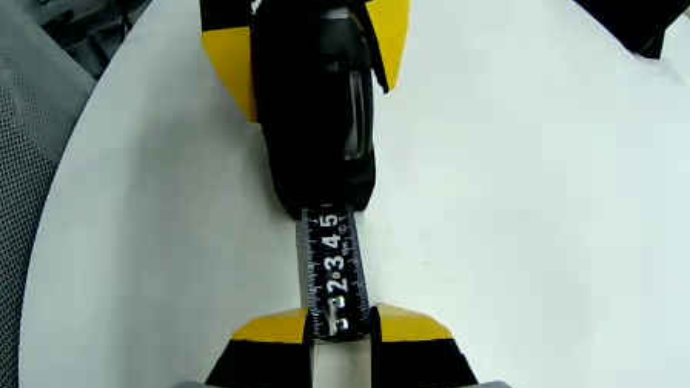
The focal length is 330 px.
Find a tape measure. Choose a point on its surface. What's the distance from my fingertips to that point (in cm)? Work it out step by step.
Where the fingertips would meet: at (342, 306), depth ~ 12.5 cm
Tape measure: at (331, 270), depth ~ 12.4 cm
Forward = object depth - fingertip depth = 12.4 - 12.5 = -0.1 cm
Right of the fingertips ~ -0.4 cm
Down from the fingertips ~ -1.7 cm
Total distance = sqrt(forward**2 + right**2 + down**2) = sqrt((-0.1)**2 + (-0.4)**2 + (-1.7)**2) = 1.7 cm
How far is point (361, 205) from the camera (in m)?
0.14
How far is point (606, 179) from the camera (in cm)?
15.6
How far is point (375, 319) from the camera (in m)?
0.10
